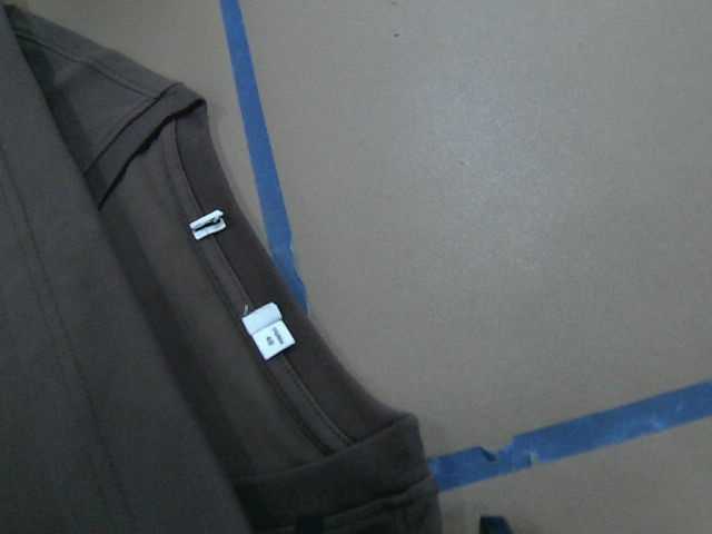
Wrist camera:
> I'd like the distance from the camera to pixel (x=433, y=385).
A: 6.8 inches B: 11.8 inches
A: 6.8 inches
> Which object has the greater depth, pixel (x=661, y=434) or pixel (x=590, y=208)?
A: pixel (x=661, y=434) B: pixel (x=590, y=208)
B: pixel (x=590, y=208)
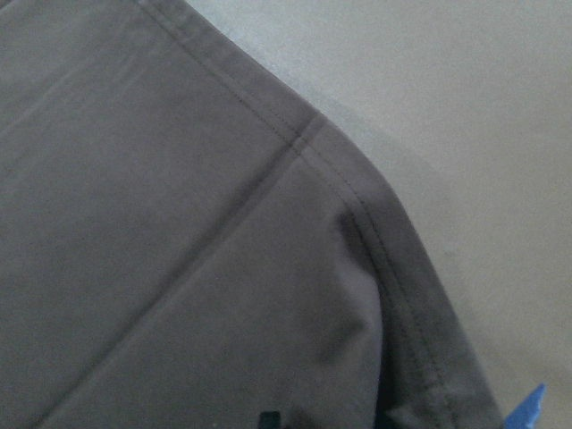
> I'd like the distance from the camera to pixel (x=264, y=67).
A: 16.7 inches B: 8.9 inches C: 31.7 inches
B: 8.9 inches
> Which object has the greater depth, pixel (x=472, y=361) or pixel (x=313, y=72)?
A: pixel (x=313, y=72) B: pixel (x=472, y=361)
A: pixel (x=313, y=72)
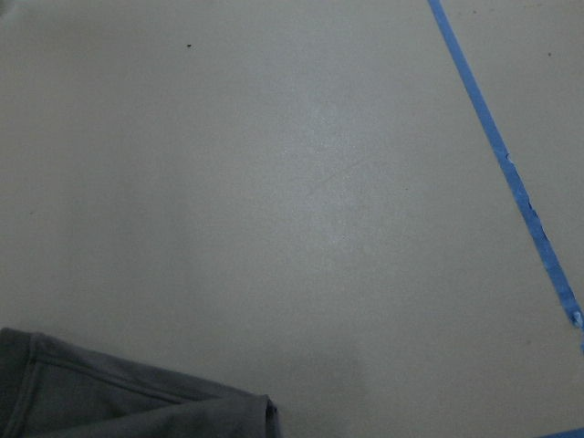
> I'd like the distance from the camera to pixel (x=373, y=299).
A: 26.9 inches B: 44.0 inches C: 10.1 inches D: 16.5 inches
C: 10.1 inches
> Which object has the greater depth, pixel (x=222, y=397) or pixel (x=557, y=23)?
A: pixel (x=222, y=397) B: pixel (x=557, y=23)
B: pixel (x=557, y=23)
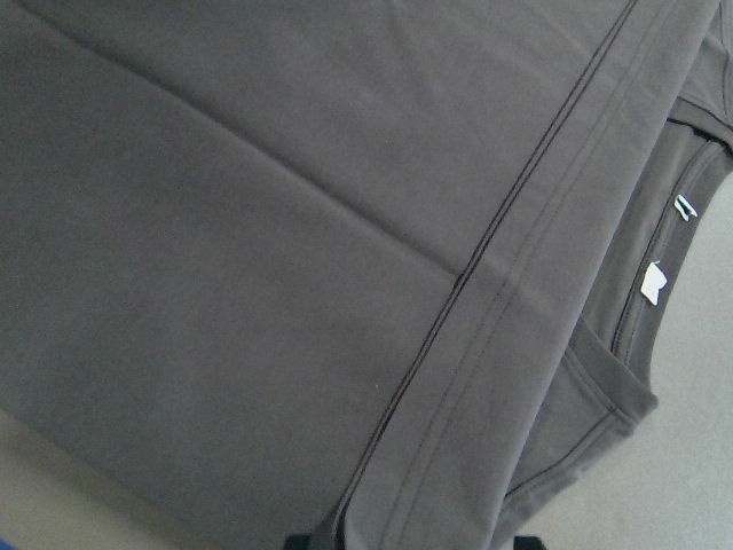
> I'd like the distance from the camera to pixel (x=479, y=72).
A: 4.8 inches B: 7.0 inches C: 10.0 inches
C: 10.0 inches
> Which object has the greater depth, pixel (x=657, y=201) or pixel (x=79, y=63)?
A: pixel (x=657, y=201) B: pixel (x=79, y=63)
A: pixel (x=657, y=201)
